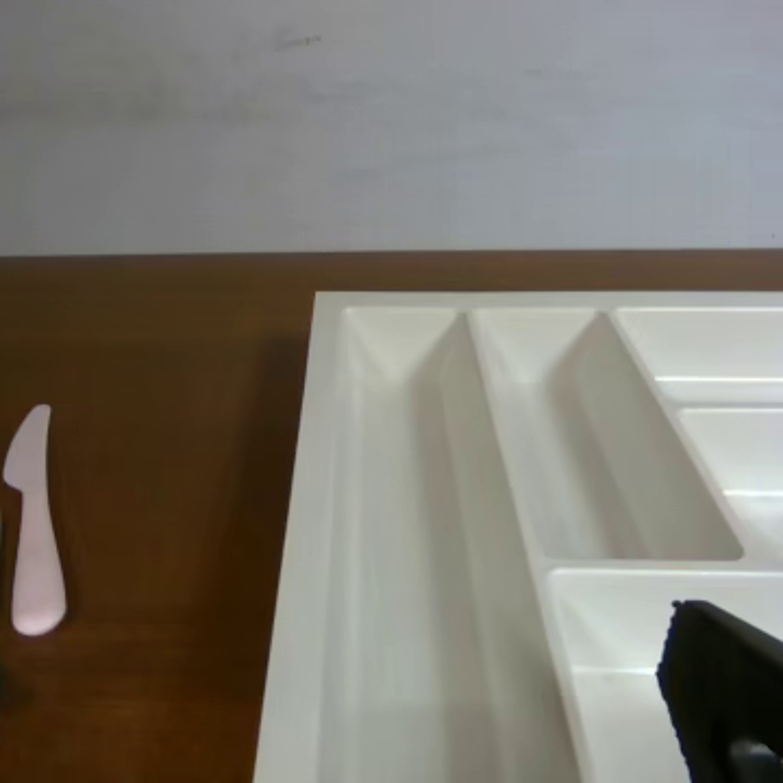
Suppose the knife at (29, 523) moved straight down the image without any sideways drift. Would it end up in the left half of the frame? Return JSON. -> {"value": "yes"}
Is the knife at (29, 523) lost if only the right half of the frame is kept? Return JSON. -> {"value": "yes"}
